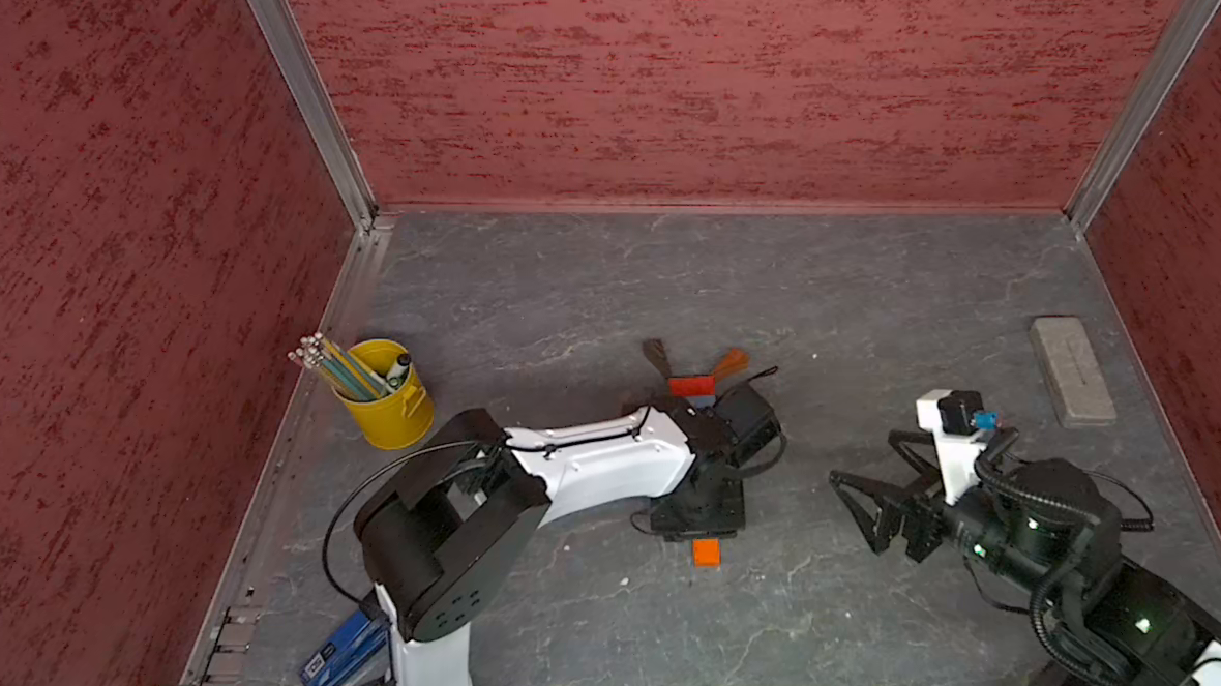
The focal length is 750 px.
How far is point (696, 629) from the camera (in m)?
0.829
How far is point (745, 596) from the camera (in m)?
0.852
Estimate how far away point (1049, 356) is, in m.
1.027
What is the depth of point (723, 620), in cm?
83.5
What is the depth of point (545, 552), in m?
0.883
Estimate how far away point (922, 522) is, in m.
0.630
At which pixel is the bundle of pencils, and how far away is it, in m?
(347, 370), 0.878 m
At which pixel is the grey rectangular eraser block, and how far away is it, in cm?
(1062, 341), 103.7 cm
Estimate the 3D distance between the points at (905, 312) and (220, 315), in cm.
90.7
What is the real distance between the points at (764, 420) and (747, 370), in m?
0.291
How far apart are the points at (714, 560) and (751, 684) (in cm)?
13.2
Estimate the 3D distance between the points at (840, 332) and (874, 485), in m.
0.443
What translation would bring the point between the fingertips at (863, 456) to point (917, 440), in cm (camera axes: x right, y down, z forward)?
5.4, -1.5, 0.4
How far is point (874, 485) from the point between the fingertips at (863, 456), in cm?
7.8
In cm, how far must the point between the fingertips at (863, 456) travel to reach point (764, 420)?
10.3
